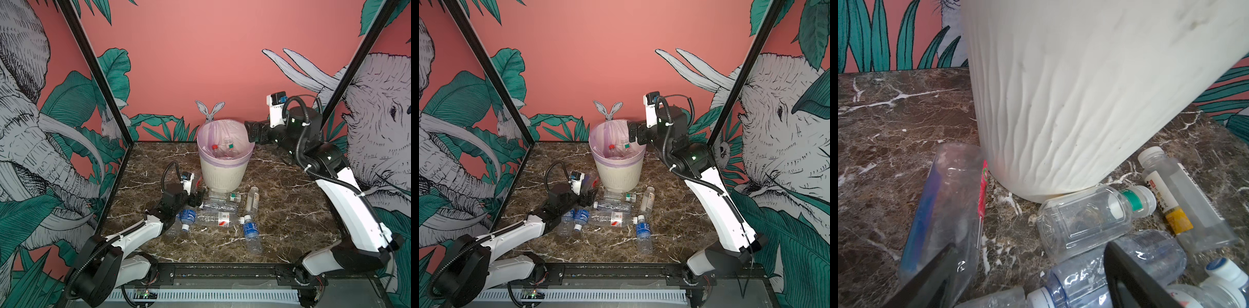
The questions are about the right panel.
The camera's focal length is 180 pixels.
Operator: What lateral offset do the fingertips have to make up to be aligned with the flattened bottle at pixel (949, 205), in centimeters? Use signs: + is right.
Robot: -7.8
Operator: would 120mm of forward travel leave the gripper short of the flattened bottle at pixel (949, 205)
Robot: nope
